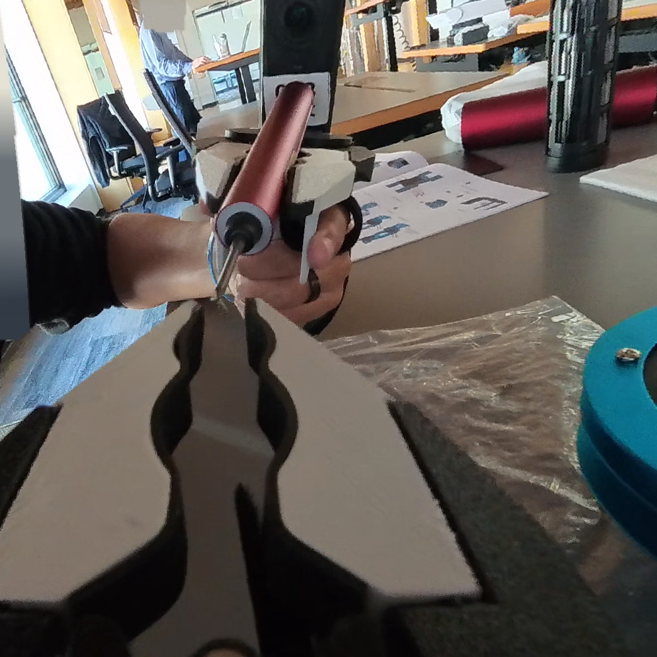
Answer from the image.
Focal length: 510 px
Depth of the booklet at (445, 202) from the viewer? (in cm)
roughly 58.5 cm
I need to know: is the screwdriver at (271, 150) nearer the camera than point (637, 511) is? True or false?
false
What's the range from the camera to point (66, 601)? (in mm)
roughly 56 mm
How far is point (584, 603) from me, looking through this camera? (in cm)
roughly 6.8 cm
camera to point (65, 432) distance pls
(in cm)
roughly 8.0 cm
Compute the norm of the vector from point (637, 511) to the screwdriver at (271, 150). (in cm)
roughly 16.8 cm
